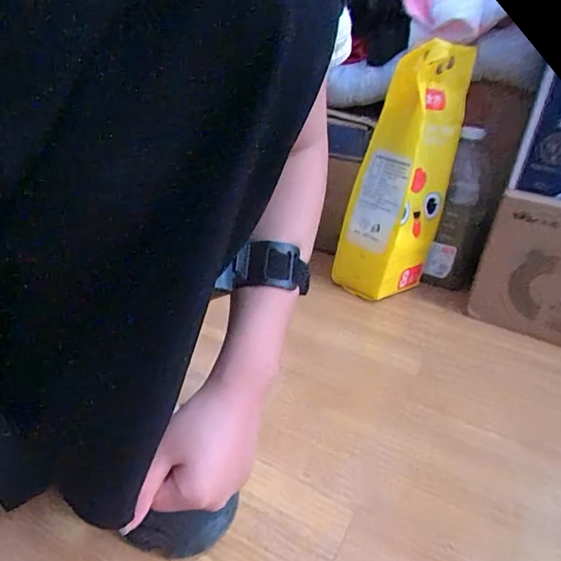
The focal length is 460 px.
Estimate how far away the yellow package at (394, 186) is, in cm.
77.2
